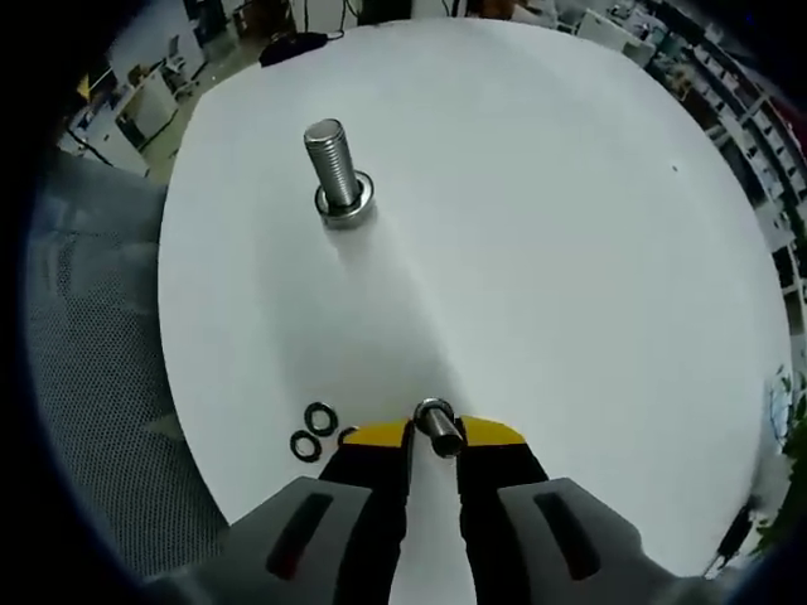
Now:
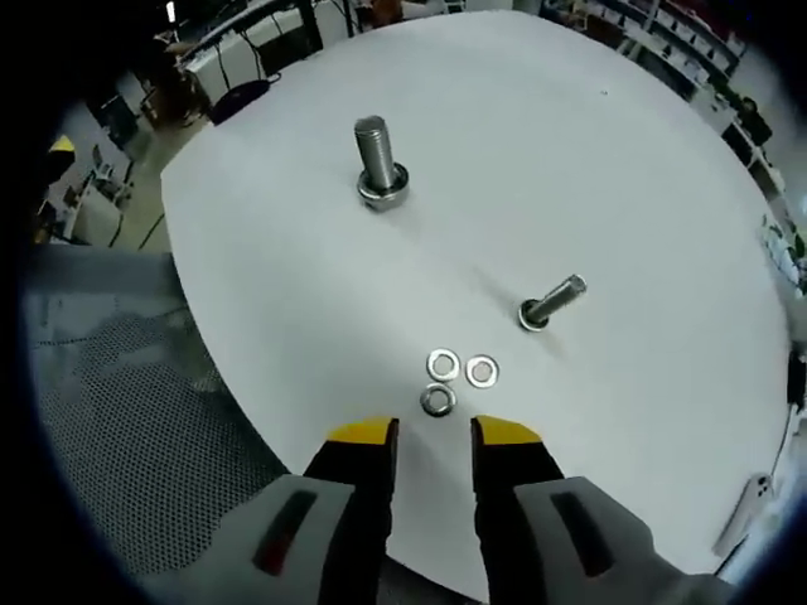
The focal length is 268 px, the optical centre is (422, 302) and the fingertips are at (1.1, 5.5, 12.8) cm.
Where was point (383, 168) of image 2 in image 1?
[340, 182]
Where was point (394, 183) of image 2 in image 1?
[352, 201]
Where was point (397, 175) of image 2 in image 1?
[357, 192]
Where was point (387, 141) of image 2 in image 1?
[347, 154]
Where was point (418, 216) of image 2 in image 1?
[373, 243]
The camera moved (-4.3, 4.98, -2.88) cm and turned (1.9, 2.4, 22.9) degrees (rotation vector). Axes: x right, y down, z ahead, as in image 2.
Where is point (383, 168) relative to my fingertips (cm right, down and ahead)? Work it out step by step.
Same point in image 1: (340, 182)
Lens distortion: too large to triangulate
Depth ~ 15.3 cm
Right of the camera ~ -2.5 cm
Down from the camera ~ -8.5 cm
From the fingertips = (right, down, depth) - fingertips = (-2.5, -8.5, 15.3) - (1.1, 5.5, 12.8) = (-3.6, -14.0, 2.5) cm
Between the fingers? no
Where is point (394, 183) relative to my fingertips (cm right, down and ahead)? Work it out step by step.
Same point in image 1: (352, 201)
Lens distortion: small
With the camera's turn undone = (352, 201) rotated by (-1.9, -2.4, -22.9) degrees = (309, 247)
Shift in x = 309 - 394 = -85 px
Pixels from centre = 309 - 422 = -113 px
Depth = (focal length * move right - pixels from centre * move ahead) / shift = (268 * (-4.3) - (-113) * (-2.88)) / (-85) = (-1152.4 - 325.44) / (-85) = -1477.84 / (-85) = 17.4 cm
Right of the camera ~ -2.0 cm
Down from the camera ~ -8.4 cm
From the fingertips = (right, down, depth) - fingertips = (-2.0, -8.4, 17.4) - (1.1, 5.5, 12.8) = (-3.1, -13.9, 4.6) cm
Between the fingers? no
